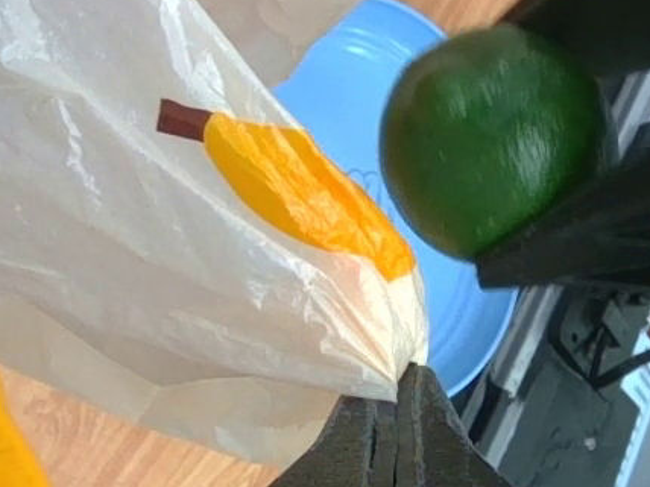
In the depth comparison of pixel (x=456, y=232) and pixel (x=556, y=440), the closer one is pixel (x=456, y=232).
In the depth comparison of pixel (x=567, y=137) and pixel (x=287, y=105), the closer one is pixel (x=567, y=137).
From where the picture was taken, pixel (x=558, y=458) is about 56.3 cm away.
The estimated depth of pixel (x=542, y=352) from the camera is 56.7 cm.
